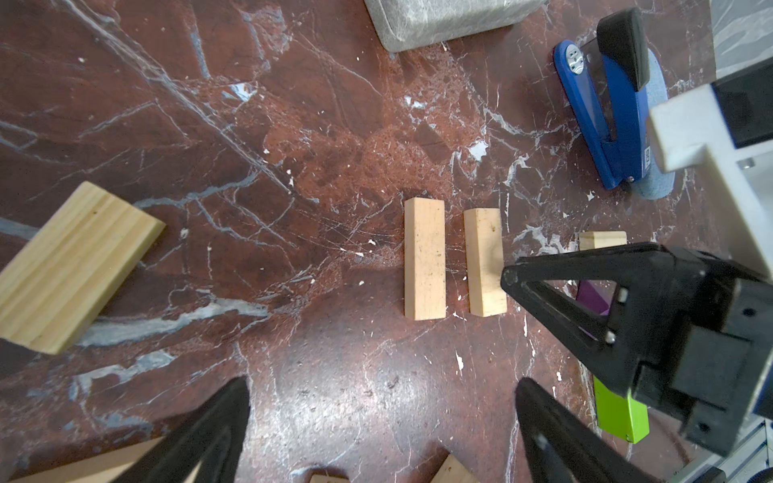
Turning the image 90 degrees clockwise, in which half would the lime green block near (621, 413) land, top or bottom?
bottom
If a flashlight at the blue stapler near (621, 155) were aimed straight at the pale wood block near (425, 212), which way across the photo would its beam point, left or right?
left
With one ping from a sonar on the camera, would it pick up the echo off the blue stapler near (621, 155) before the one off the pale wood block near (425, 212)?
no
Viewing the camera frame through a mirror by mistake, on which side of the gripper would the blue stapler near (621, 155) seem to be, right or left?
left
